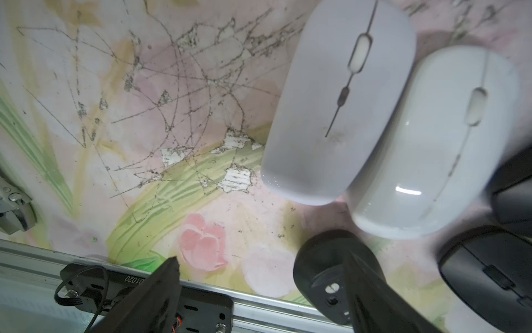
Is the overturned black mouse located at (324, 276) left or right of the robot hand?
right
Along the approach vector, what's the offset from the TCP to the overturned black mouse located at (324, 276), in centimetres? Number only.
1.7
